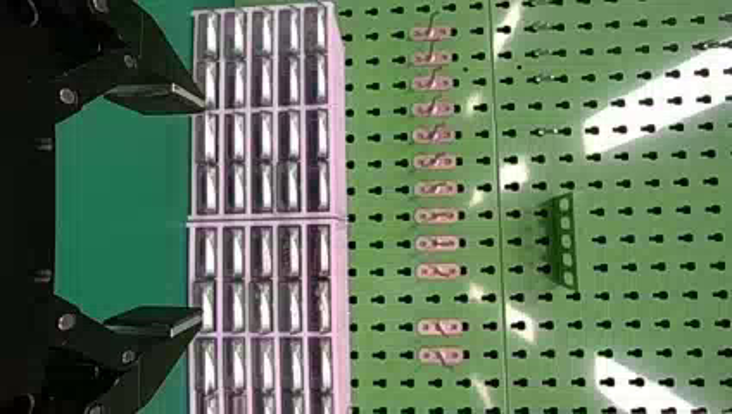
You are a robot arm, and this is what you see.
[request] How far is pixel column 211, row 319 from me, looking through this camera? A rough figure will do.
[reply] About 53 cm from the camera.
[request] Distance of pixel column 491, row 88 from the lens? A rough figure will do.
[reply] It's 69 cm away.
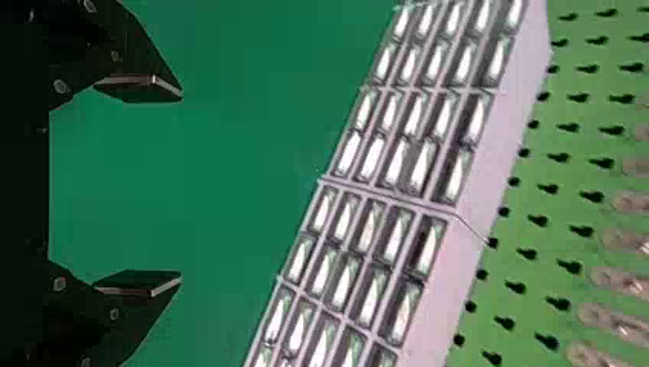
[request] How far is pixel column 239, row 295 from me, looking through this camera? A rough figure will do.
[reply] About 47 cm from the camera.
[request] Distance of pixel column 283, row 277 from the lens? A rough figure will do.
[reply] It's 49 cm away.
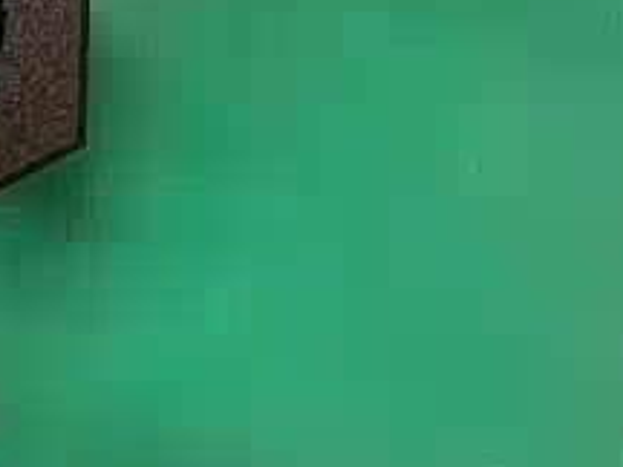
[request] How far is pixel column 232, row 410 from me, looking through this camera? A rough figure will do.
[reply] About 28 cm from the camera.
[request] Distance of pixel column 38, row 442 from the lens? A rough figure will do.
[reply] It's 26 cm away.
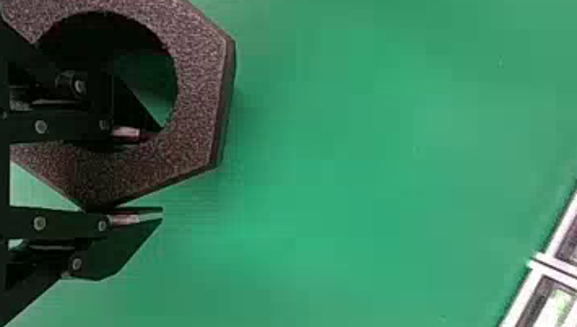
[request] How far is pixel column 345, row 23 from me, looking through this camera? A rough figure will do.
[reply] About 29 cm from the camera.
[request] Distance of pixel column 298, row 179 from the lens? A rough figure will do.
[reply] It's 29 cm away.
